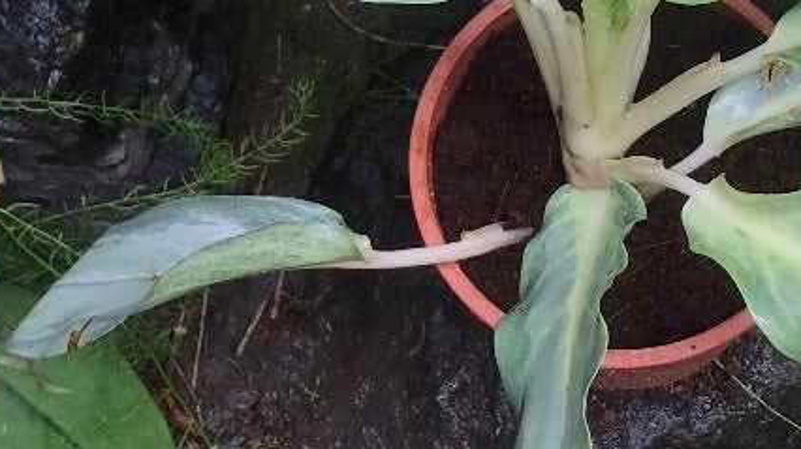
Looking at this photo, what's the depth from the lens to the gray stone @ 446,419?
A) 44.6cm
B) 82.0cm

B

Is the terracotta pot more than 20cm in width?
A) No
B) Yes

A

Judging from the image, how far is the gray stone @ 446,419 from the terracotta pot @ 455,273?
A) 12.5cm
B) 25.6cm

A

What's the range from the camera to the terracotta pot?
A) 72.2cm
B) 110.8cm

A

